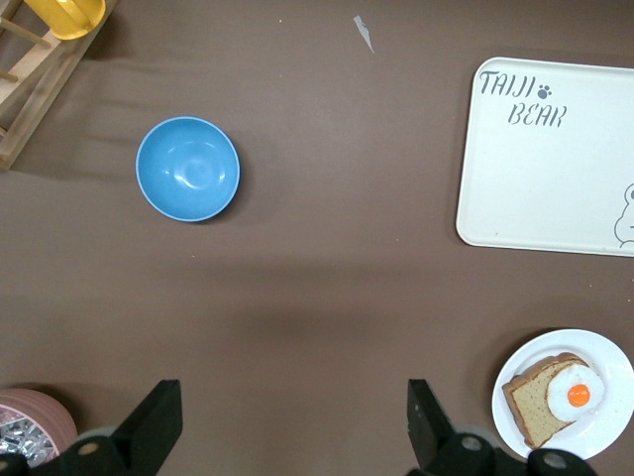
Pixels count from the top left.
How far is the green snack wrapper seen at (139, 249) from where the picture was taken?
can't see any green snack wrapper

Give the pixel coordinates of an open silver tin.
no open silver tin visible

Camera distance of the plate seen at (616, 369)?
58.8 cm

